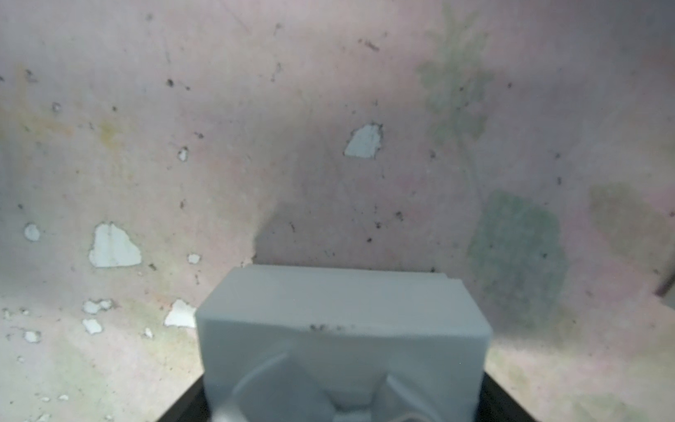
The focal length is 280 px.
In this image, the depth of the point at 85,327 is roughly 12 centimeters.
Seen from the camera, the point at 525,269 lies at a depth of 10 centimeters.
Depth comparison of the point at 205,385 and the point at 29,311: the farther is the point at 29,311.
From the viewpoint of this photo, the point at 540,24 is 8 centimeters away.
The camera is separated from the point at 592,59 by 8 centimeters.
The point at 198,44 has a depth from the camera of 9 centimeters.
